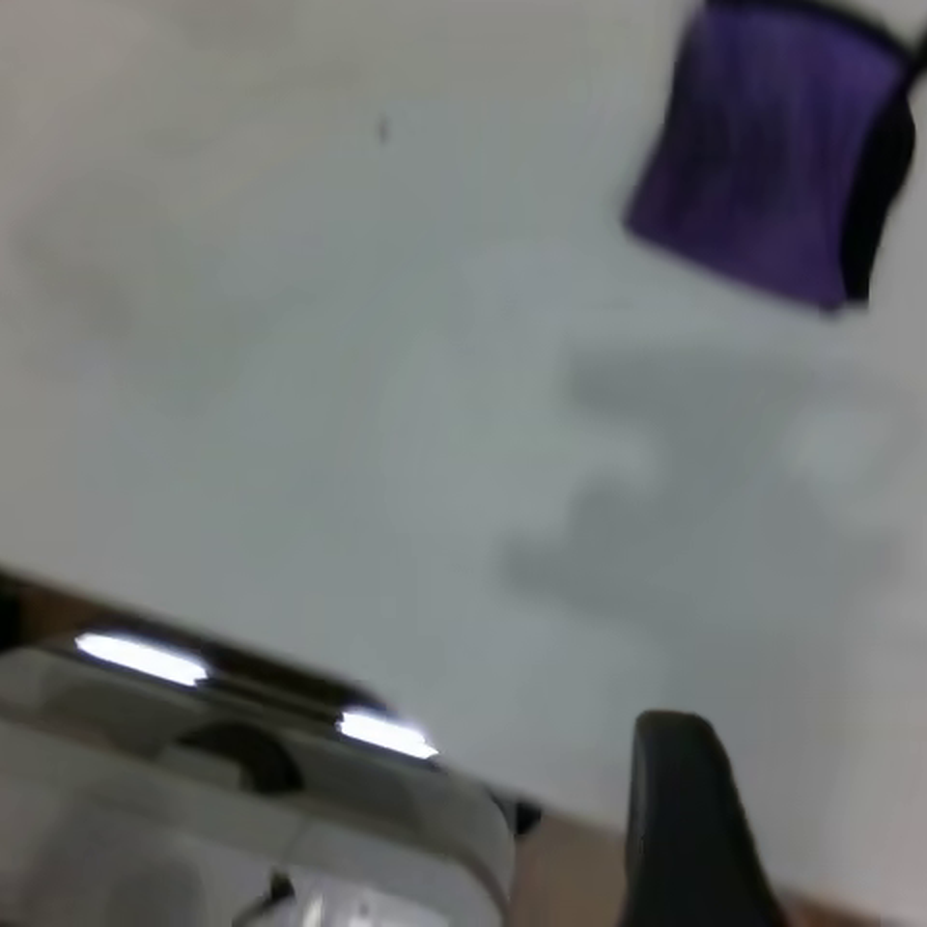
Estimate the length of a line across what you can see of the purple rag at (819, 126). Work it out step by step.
Real size ≈ 10.4 cm
Endpoints: (674, 69), (910, 163)
Size in the image = √((910 - 674)² + (163 - 69)²) = 254 px
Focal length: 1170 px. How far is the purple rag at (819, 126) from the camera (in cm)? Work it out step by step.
Distance from the camera = focal length · real size / size in the image = 1170 · 10.4 / 254 = 47.9 cm
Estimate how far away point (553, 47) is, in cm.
49.9
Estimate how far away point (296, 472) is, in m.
0.524
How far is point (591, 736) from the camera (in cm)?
51.6
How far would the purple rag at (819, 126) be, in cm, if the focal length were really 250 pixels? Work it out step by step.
Distance from the camera = focal length · real size / size in the image = 250 · 10.4 / 254 = 10.2 cm
